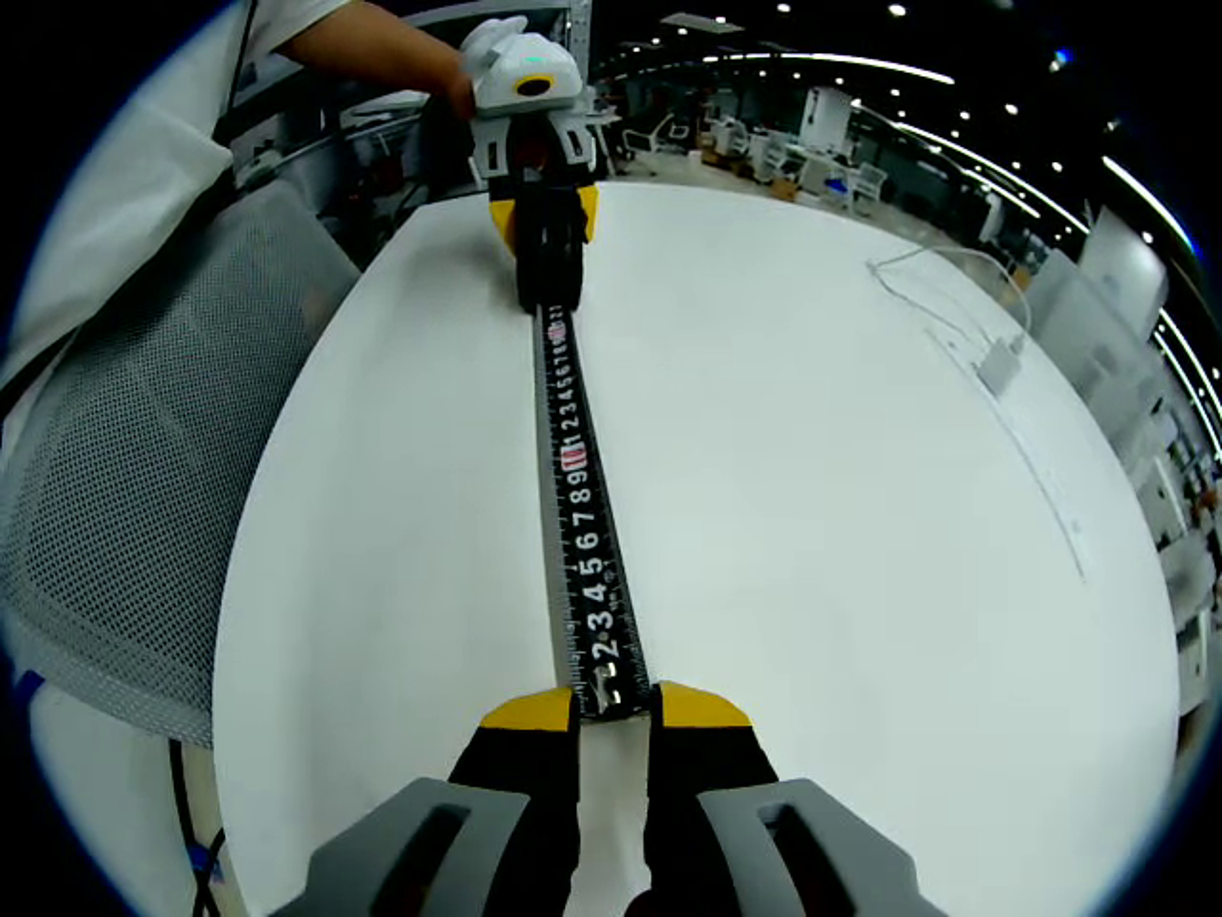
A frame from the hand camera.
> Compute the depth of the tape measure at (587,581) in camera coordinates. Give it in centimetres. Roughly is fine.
around 14 centimetres
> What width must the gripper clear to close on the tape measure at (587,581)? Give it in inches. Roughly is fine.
around 1 inch
